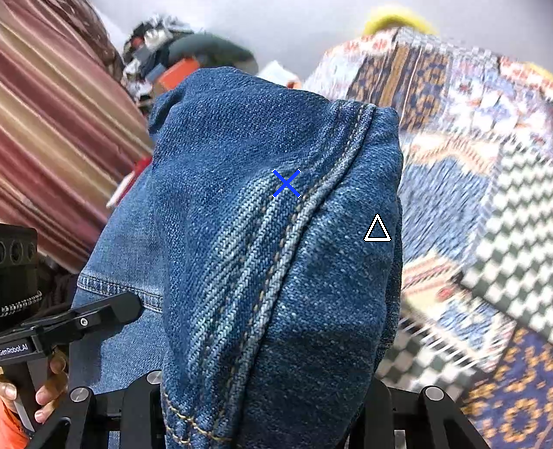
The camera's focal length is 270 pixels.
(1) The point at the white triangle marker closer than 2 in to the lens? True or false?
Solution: False
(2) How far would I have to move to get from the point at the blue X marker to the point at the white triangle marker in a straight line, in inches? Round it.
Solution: 1
